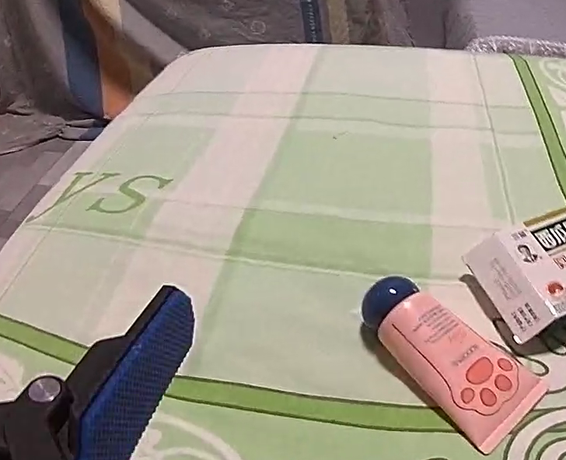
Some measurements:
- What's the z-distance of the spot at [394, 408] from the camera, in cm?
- 21.2 cm
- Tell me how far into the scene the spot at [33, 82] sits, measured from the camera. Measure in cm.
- 171.9 cm
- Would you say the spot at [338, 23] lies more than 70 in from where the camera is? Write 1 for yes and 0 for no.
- 0
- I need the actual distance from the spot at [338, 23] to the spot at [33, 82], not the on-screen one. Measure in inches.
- 50.4 in
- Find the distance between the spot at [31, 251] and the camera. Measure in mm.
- 322 mm
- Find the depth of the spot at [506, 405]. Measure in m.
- 0.197 m
